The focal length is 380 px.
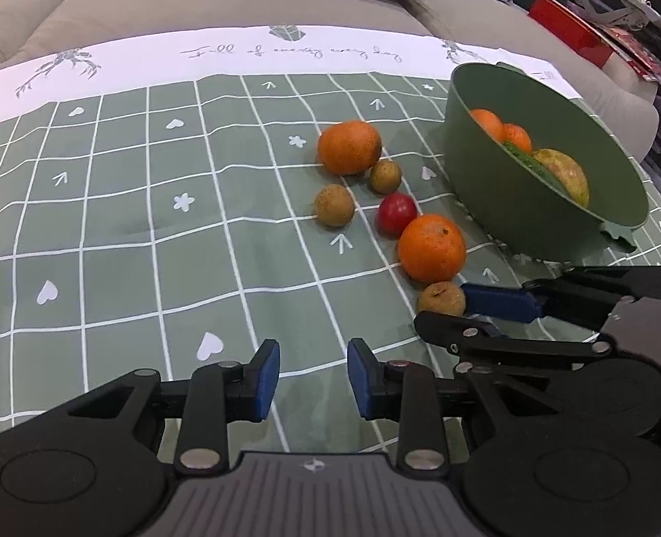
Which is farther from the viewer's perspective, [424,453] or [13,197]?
[13,197]

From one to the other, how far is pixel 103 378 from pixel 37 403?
0.04 meters

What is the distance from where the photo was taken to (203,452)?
63 millimetres

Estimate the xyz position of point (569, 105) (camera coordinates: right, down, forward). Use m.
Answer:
(0.237, -0.157, 0.296)

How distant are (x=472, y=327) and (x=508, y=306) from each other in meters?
0.04

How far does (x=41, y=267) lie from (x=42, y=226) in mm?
35

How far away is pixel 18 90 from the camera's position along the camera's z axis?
28.2cm

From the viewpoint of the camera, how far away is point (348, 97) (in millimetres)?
338

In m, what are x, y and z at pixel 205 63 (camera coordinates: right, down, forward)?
(-0.130, -0.215, 0.344)

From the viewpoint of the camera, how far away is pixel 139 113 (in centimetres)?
28.1

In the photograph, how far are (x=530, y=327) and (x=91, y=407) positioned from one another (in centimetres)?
24.5

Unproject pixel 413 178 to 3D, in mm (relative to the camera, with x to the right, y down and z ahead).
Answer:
(65, -70, 287)

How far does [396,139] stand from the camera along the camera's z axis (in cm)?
31.4

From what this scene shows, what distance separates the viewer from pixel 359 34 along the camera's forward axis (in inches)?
18.07

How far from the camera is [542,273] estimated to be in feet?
0.86

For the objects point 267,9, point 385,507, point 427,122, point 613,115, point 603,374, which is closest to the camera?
point 385,507

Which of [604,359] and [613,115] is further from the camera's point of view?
[613,115]

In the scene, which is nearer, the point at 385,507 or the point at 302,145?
the point at 385,507

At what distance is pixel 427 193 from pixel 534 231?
0.294 feet

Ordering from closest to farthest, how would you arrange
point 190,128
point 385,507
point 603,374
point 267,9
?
point 385,507, point 603,374, point 190,128, point 267,9

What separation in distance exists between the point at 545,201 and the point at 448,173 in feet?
0.30

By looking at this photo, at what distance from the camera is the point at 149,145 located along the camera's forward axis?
0.26m

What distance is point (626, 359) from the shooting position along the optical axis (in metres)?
0.11
